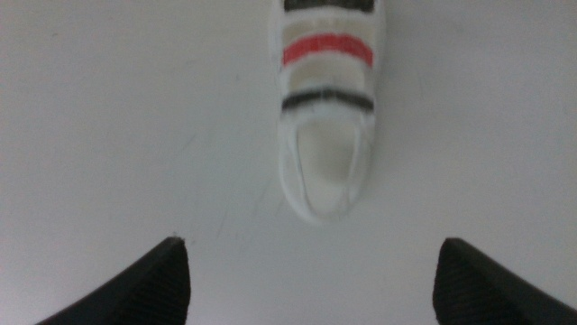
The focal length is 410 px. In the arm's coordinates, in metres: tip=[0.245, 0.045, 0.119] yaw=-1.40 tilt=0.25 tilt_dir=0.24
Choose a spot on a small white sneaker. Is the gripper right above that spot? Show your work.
Small white sneaker: pixel (326, 108)
Where the gripper would land: (303, 206)
Error right in the image ≈ 0.011 m
Error up in the image ≈ 0.050 m
Image right, in the arm's axes = (cos(yaw), sin(yaw)) = (cos(-1.40), sin(-1.40)) = (0.170, -0.985)
Image up, in the arm's axes = (-sin(yaw), cos(yaw)) = (0.985, 0.170)
Move = error right × image right + error up × image up = 0.011 × (0.170, -0.985) + 0.050 × (0.985, 0.170) = (0.051, -0.002) m
Target = tip + move = (0.245, 0.045) + (0.051, -0.002) = (0.296, 0.043) m
Length of the move = √(0.051² + (-0.002)²) = 0.051 m
Lined up (within 0.02 m)? 0.051 ≥ 0.02, so no
